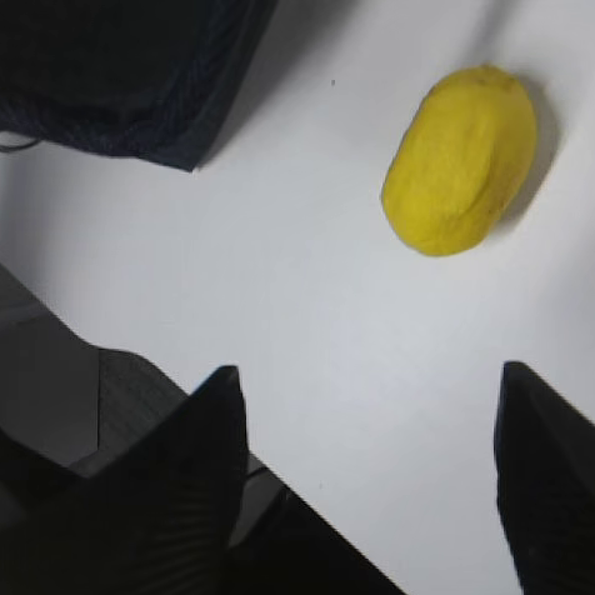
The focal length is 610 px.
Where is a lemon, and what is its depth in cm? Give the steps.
Position in the image: (460, 160)
Edges: (416, 251), (510, 73)
Span in the image = sqrt((510 - 416)**2 + (251 - 73)**2) = 201 px
Physical span ~ 6.8 cm
Depth = focal length * physical span / span in the image = 610 * 6.8 / 201 = 20.6 cm
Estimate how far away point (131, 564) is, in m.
0.065
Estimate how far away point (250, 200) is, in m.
0.298
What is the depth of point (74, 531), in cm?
6.7
